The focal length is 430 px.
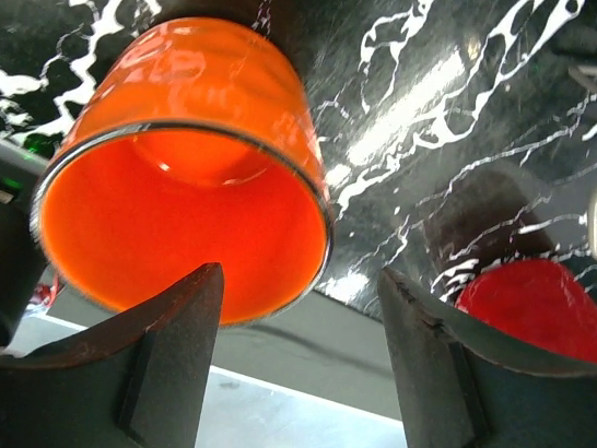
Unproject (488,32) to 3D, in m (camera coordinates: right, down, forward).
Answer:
(0.079, -0.080, 0.174)

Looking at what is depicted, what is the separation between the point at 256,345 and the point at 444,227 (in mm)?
168

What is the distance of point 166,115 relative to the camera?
0.333 feet

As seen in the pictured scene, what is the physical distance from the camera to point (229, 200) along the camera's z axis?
0.202 m

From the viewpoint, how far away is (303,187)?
0.373 ft

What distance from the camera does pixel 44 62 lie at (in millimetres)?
171

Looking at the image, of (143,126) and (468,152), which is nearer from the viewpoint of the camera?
(143,126)

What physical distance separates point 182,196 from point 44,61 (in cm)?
7.6

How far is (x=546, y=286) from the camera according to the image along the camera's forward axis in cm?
25.8

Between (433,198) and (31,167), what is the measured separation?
20.8cm

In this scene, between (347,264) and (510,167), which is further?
(347,264)

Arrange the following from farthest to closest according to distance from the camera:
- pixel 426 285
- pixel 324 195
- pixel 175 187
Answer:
pixel 426 285 > pixel 175 187 > pixel 324 195

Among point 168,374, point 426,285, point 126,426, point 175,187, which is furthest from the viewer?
point 426,285

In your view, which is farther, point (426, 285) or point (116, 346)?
point (426, 285)

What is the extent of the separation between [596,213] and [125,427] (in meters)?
0.176

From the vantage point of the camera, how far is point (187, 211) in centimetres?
19.4

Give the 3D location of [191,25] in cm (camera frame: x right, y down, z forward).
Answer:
(-3.8, -7.1, 15.1)

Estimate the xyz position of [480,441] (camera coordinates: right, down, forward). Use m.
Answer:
(0.030, 0.036, 0.069)

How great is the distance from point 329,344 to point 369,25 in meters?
0.241

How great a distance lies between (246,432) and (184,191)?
0.342 meters

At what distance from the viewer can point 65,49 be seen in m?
0.169

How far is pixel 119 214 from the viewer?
165 mm

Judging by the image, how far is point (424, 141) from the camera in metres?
0.211
